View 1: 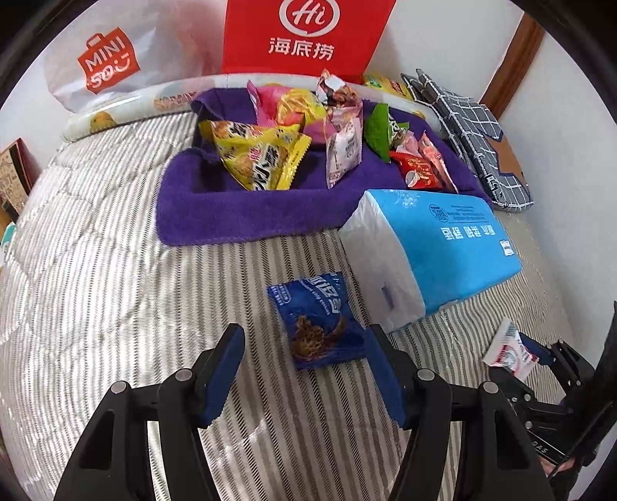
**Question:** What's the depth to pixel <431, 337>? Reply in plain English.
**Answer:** The camera is 16.3 cm from pixel <431, 337>.

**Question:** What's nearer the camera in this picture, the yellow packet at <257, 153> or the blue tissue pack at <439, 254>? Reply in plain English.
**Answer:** The blue tissue pack is nearer.

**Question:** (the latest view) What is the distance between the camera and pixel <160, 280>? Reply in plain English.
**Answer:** Around 14.3 cm.

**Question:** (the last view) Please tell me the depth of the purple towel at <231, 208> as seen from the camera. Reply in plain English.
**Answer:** Roughly 14.3 cm.

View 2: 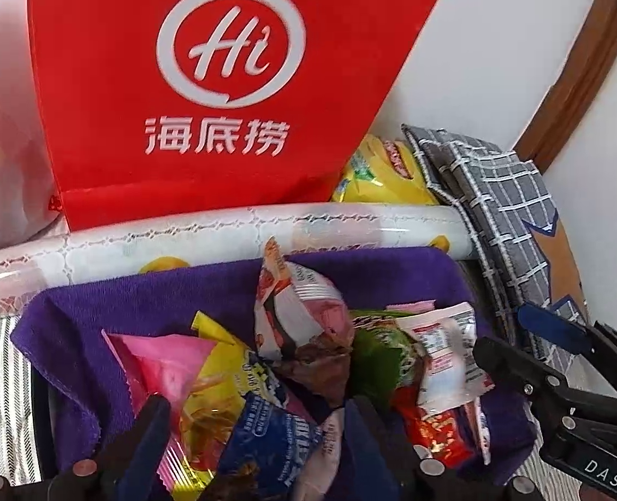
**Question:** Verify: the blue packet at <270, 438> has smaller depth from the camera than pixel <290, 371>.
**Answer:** yes

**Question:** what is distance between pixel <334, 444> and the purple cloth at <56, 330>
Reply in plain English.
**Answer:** Around 16.6 cm.

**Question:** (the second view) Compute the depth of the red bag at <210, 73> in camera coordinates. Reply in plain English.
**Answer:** The camera is 17.3 cm from the red bag at <210, 73>.

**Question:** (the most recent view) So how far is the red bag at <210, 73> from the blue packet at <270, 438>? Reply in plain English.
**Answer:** Straight line: 19.3 cm.

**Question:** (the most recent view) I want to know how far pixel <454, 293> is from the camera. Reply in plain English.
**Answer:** Around 28.1 cm.

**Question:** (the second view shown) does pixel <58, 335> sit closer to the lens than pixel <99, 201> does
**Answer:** yes

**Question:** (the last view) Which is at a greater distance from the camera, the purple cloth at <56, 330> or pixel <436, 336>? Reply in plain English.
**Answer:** Pixel <436, 336> is the more distant one.

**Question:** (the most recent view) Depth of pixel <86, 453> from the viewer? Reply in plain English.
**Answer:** Approximately 12.2 cm.

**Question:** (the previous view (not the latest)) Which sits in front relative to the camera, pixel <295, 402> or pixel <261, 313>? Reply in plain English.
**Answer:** pixel <295, 402>

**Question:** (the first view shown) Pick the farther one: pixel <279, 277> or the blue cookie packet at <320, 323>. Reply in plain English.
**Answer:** Pixel <279, 277>, by depth.

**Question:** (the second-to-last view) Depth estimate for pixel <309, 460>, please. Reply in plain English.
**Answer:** Estimated at 10.9 cm.

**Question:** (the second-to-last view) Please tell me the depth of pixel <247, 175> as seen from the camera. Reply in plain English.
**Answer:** 16.7 cm or so.

